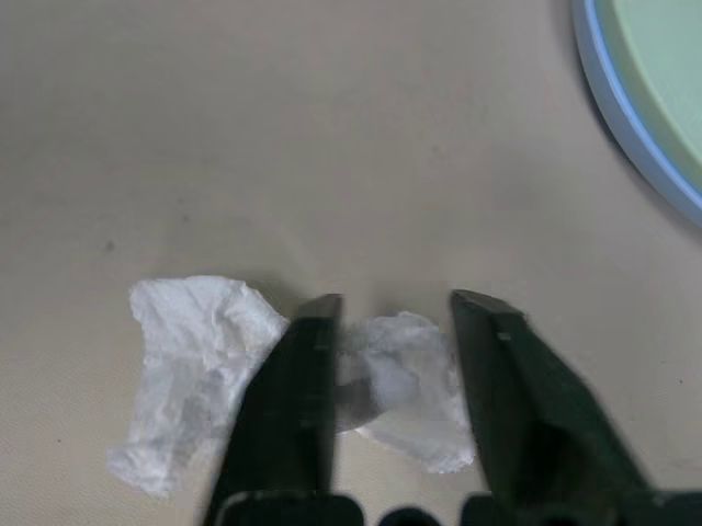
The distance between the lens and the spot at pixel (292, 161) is 133 mm.
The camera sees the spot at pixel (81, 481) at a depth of 110 mm.
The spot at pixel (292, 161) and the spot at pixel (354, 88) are 33 mm apart.
